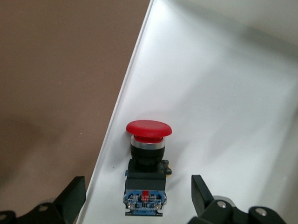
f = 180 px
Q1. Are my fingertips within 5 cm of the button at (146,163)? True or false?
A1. True

